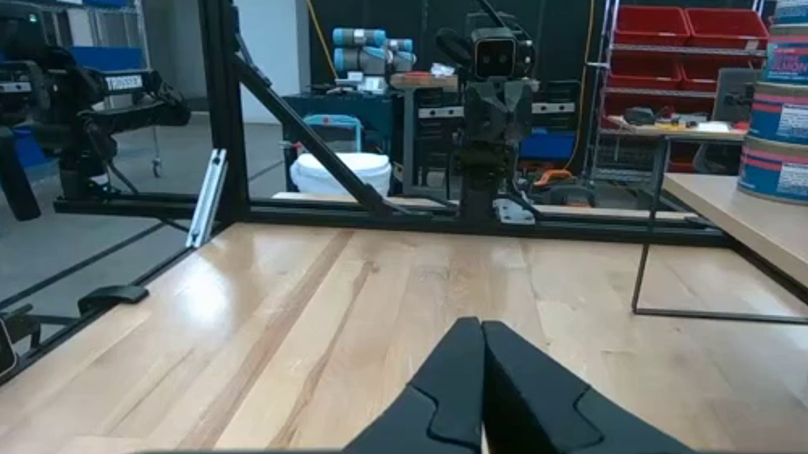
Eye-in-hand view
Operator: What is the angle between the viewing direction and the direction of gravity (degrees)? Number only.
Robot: 71
